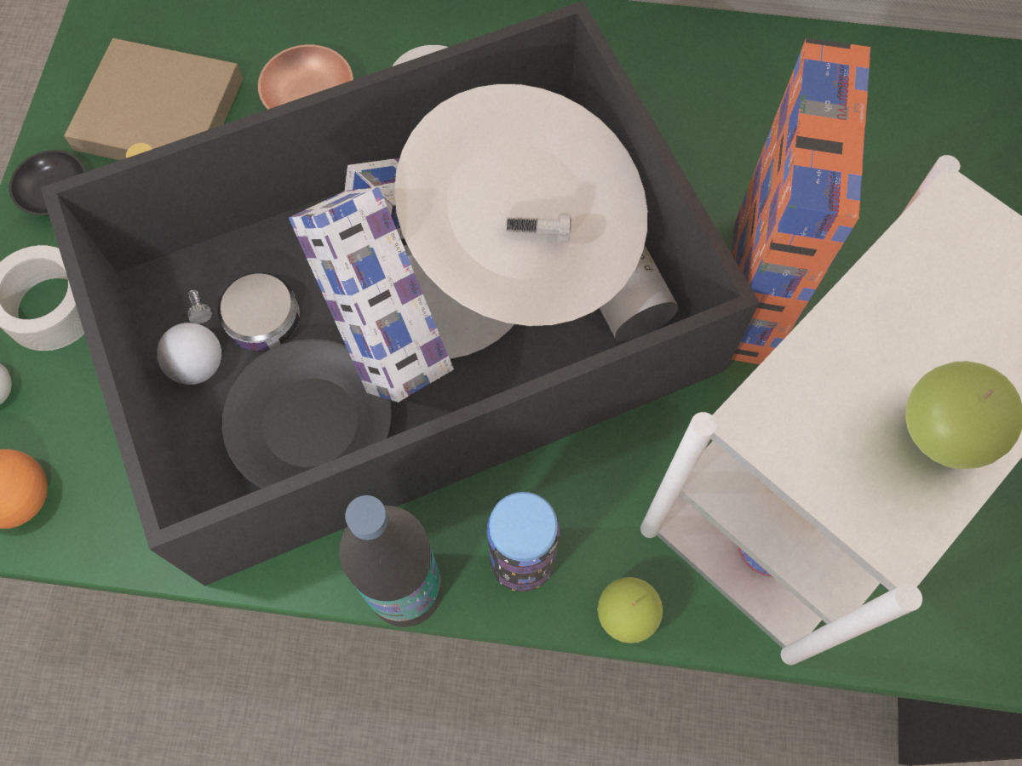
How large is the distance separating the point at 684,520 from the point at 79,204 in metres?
0.703

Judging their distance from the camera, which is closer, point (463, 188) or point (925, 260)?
point (925, 260)

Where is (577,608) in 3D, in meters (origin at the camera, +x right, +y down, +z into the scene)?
(0.068, 0.228, 1.025)

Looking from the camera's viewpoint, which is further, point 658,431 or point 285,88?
point 285,88

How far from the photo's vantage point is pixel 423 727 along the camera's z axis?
5.760 feet

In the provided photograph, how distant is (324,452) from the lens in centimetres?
108.1

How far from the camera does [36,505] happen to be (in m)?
1.027

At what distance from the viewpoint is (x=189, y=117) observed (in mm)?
1215

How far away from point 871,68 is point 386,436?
771 mm

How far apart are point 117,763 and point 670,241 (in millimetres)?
1335

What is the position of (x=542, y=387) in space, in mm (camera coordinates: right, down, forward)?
(29, 4, 932)

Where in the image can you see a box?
[151, 99]

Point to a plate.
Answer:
(300, 411)

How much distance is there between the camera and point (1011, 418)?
0.685 m

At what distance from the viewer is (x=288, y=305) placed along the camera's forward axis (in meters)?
1.112

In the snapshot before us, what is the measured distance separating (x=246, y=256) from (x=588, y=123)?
422 mm

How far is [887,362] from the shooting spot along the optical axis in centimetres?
77.2

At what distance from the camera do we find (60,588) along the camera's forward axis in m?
1.847

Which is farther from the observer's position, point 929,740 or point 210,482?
point 929,740
